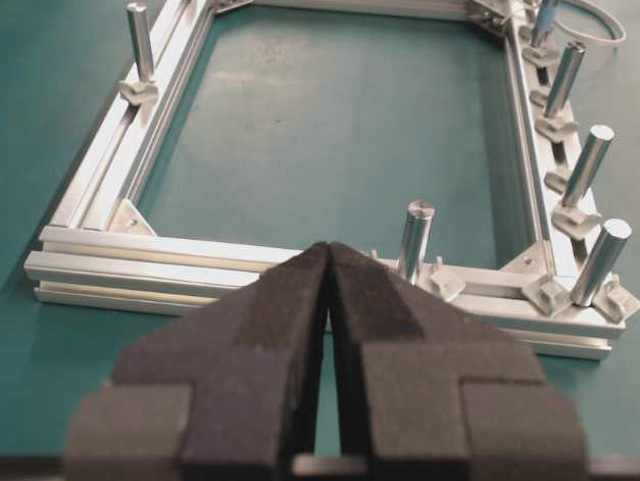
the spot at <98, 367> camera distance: 324 millimetres.
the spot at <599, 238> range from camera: 299 millimetres.
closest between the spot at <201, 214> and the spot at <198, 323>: The spot at <198, 323>.
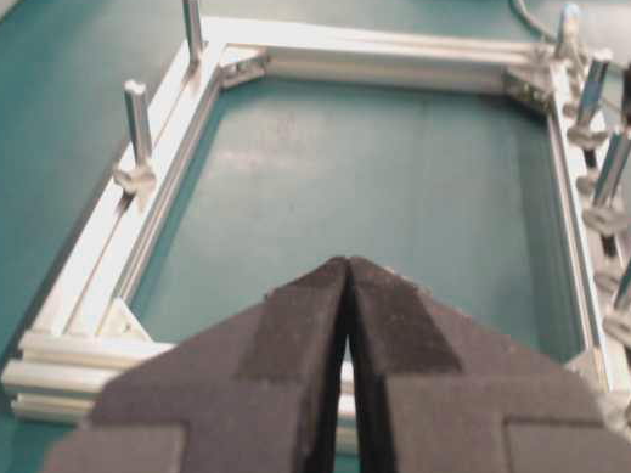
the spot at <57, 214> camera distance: 482 millimetres.
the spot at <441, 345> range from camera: 95 millimetres.
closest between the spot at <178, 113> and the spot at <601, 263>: The spot at <601, 263>.
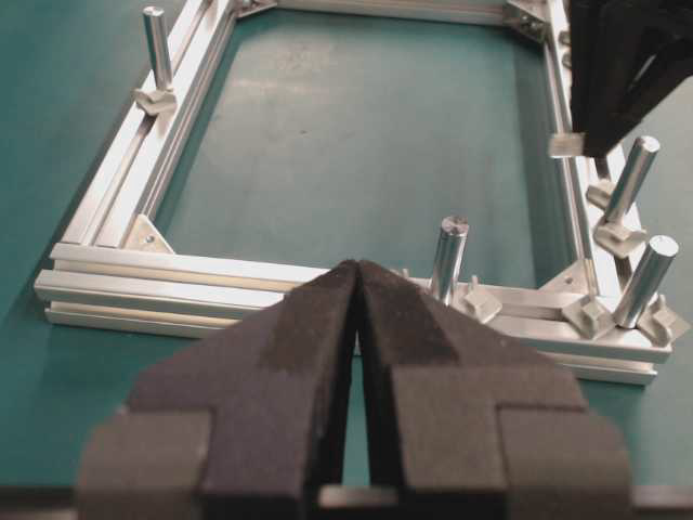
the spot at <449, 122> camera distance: 475 millimetres.
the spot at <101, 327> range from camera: 348 millimetres.
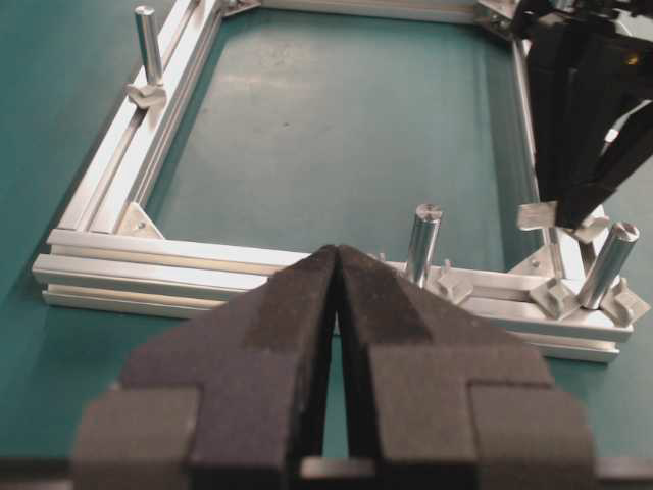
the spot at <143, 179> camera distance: 395 millimetres.
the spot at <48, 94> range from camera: 484 millimetres.
